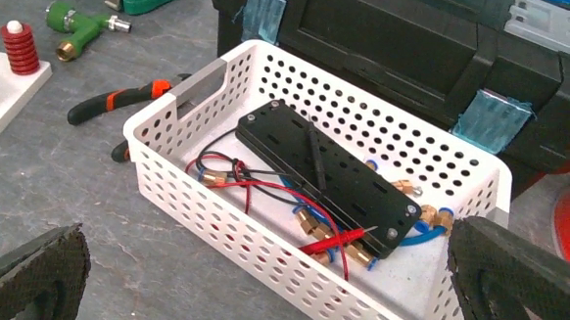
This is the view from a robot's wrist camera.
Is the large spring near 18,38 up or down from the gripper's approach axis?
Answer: Down
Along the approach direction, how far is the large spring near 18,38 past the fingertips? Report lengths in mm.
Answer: Roughly 315 millimetres
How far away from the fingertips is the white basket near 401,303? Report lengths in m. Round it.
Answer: Roughly 0.29 metres
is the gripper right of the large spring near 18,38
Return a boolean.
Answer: True
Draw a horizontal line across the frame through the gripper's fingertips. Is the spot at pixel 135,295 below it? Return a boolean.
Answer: True
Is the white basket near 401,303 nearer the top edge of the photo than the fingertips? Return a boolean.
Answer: False
